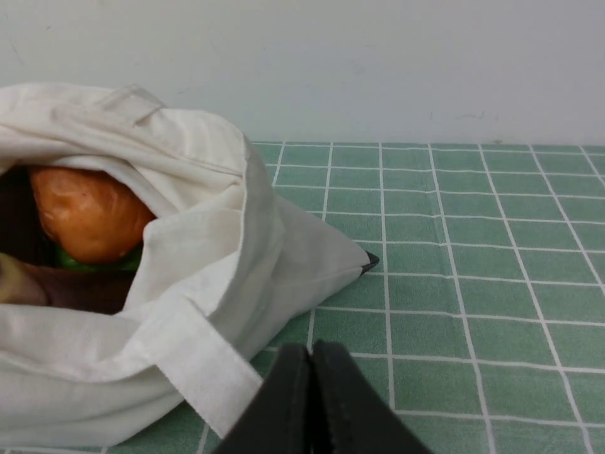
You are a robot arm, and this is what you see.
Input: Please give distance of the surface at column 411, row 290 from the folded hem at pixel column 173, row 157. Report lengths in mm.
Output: Looks like 194 mm.
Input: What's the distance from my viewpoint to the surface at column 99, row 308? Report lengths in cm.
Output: It's roughly 28.8 cm from the lens.
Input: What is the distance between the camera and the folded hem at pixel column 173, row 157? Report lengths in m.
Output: Somewhere near 0.283 m.
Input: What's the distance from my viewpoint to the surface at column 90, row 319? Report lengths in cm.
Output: I'd say 24.5 cm.
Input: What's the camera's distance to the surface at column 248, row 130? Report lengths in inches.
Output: 23.0 in from the camera.
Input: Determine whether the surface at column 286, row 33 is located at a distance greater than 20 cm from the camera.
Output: yes
